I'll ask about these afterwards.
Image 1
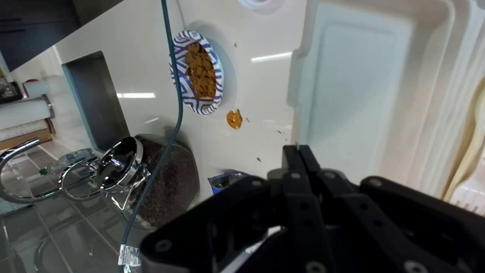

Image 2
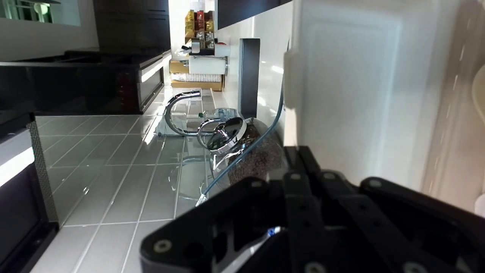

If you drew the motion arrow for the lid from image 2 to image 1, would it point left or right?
left
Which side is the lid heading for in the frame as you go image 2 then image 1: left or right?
left
